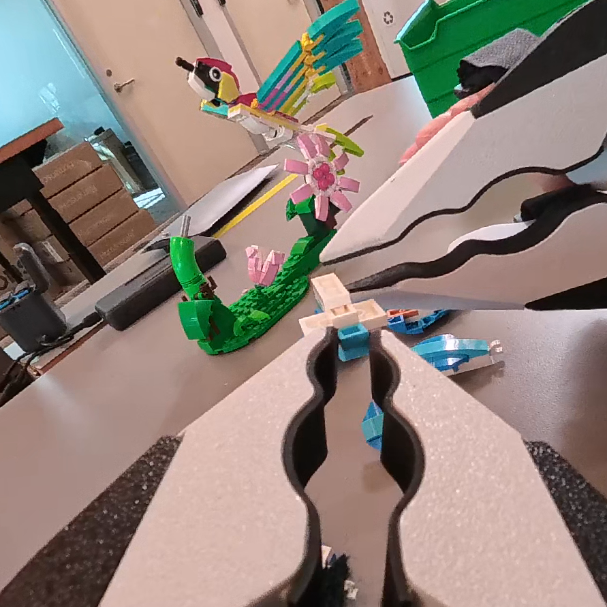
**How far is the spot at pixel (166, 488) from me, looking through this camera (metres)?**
Somewhere near 0.083 m.

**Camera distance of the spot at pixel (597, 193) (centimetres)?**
Its depth is about 17.8 cm.

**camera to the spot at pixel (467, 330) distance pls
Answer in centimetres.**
Around 27.4 cm.

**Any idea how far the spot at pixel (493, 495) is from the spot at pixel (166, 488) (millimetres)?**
50 mm

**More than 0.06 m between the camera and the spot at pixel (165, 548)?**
Yes

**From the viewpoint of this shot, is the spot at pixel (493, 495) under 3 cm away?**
No

